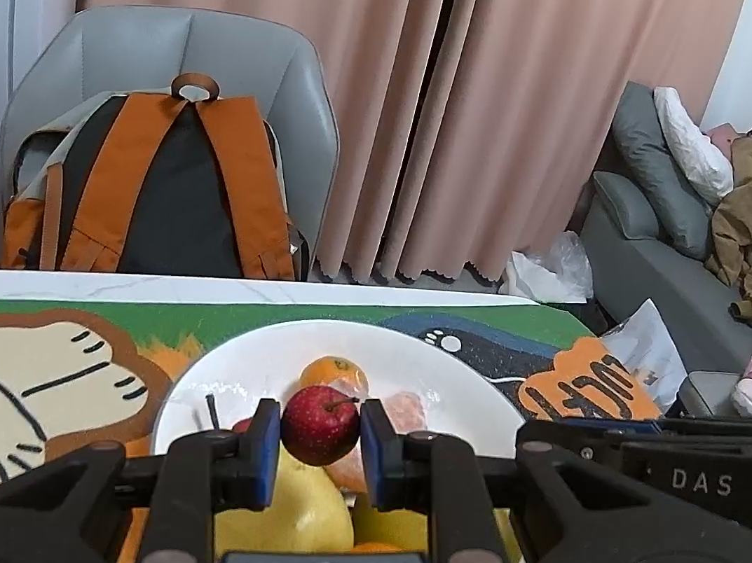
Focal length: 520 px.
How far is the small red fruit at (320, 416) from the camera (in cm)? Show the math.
Actual size ≈ 2.2 cm
Edge pixels: (320, 386), (320, 466)
Size in the image = 466 - 386 = 80 px
Depth = focal length * actual size / size in the image = 520 * 2.2 / 80 = 14.3 cm
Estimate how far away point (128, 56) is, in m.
0.645
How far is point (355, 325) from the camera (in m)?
0.320
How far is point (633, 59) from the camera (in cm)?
155.4
